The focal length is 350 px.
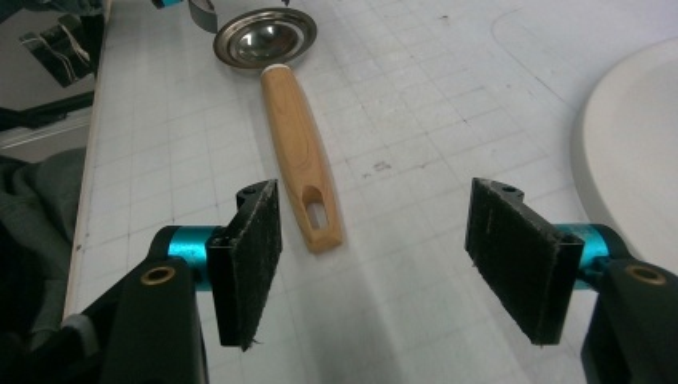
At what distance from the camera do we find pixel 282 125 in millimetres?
183

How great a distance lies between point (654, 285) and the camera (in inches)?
2.37

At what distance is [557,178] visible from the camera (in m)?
0.17

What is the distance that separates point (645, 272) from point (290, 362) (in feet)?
0.38

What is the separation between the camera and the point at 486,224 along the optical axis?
91 mm

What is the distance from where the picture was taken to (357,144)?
194mm

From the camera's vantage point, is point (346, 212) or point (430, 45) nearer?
point (346, 212)

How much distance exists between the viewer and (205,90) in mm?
239

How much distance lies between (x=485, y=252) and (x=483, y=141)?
108 millimetres

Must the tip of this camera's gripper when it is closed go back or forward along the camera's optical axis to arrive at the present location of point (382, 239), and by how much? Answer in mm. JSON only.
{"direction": "forward", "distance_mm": 47}

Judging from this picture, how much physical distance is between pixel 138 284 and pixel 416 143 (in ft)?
0.51

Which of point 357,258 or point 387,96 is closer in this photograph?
point 357,258

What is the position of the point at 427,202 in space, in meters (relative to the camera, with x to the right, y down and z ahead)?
(0.043, 0.005, 0.167)

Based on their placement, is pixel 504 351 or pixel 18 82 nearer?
pixel 504 351

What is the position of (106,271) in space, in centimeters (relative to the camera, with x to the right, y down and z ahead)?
(-11.3, 3.9, 16.7)

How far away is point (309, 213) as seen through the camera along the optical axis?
161mm

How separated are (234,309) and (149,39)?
30.0 centimetres

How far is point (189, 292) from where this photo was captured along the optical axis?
0.202 feet

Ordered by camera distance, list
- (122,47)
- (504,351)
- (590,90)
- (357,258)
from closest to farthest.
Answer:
(504,351) → (357,258) → (590,90) → (122,47)

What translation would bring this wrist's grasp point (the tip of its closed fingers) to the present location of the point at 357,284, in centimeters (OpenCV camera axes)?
(-0.1, 3.3, 3.7)

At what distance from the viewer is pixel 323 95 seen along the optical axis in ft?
0.72

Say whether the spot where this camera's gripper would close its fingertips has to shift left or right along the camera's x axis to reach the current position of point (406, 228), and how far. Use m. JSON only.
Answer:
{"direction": "right", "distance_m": 0.022}

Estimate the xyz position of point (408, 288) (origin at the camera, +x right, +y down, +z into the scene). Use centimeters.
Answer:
(2.9, 4.1, 14.5)

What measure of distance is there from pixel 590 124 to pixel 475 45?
0.313 ft

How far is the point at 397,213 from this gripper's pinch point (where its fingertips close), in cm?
5.7

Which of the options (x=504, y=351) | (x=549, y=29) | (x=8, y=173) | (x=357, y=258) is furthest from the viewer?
(x=8, y=173)

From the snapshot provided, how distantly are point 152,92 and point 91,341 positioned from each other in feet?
0.74
